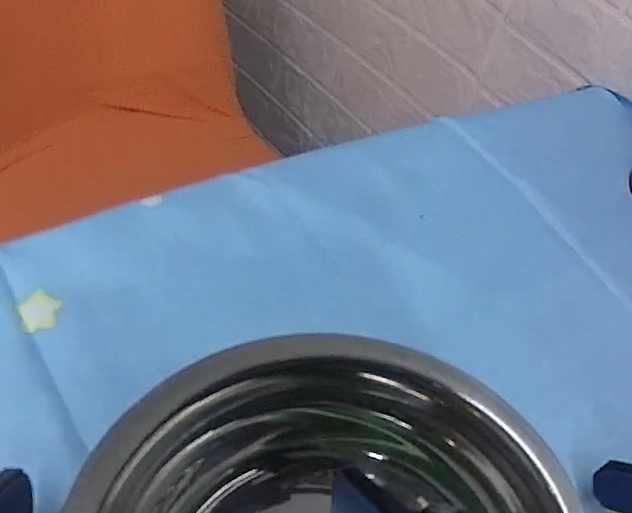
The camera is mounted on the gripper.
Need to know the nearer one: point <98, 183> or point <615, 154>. Point <615, 154>.
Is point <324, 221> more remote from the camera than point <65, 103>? No.
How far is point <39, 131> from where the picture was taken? ~60.8 cm.
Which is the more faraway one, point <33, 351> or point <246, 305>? Point <246, 305>.
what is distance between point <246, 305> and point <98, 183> ~43.3 cm.
